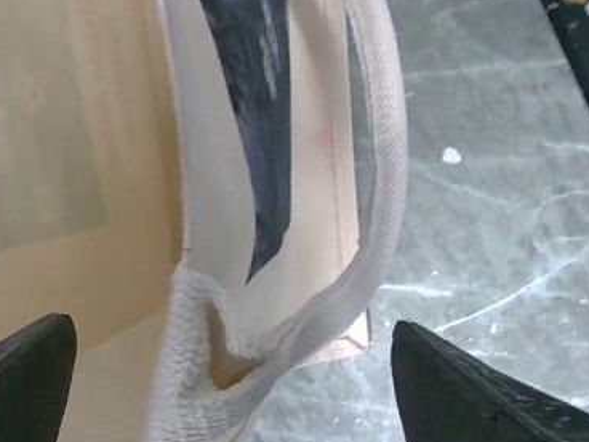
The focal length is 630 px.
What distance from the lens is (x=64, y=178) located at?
34.2cm

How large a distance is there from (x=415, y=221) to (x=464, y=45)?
0.103 m

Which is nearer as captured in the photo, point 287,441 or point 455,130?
point 455,130

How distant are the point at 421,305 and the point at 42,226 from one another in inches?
8.88

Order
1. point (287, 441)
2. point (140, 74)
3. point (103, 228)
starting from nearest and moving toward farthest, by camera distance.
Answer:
point (103, 228) < point (140, 74) < point (287, 441)

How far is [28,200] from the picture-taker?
31.8 centimetres

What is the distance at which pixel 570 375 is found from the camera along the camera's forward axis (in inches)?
14.29

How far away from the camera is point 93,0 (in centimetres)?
37.0

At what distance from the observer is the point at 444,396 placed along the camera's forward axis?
10.8 centimetres

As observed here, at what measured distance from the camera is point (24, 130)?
1.052 ft

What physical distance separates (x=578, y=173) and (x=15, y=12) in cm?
31.2

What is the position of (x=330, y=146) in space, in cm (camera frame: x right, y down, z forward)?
(2.0, -4.3, 37.5)

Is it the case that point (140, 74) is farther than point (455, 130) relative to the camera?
Yes

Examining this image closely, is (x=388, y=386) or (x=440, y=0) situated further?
(x=388, y=386)

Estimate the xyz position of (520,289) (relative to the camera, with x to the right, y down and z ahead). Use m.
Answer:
(0.128, 0.039, 0.368)

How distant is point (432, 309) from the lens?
38.5cm

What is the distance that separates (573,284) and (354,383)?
0.468 ft

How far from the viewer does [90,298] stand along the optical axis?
34.4 centimetres

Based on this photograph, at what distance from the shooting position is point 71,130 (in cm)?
34.9

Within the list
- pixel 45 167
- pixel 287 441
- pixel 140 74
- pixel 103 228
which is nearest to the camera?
pixel 45 167

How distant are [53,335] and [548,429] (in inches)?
3.83

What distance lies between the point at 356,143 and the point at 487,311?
125 millimetres

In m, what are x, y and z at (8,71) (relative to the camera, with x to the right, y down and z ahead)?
(-0.148, -0.078, 0.315)
